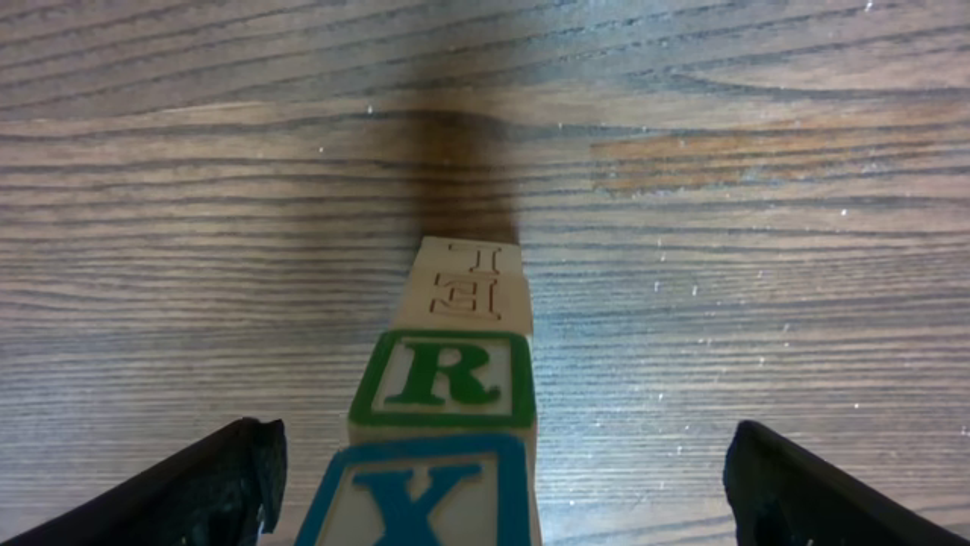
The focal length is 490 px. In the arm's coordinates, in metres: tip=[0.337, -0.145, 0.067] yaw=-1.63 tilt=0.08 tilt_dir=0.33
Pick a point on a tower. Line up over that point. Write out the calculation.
Tower: at (452, 398)
Spot straight below the gripper: (490, 292)
Offset right in the picture ≈ -0.004 m
Offset up in the picture ≈ 0.018 m (measured parallel to the ground, though from here the point appears below the landing spot)
Picture right, in the arm's axes = (cos(yaw), sin(yaw)) = (cos(-1.63), sin(-1.63)) = (-0.059, -0.998)
Picture up, in the arm's axes = (-sin(yaw), cos(yaw)) = (0.998, -0.059)
Move = offset right × picture right + offset up × picture up = -0.004 × (-0.059, -0.998) + 0.018 × (0.998, -0.059) = (0.018, 0.003) m
Goal = tip + move = (0.337, -0.145) + (0.018, 0.003) = (0.355, -0.142) m
Distance to move = √(0.018² + 0.003²) = 0.018 m
Lined up before the move (within 0.02 m)? 0.018 < 0.02, so yes
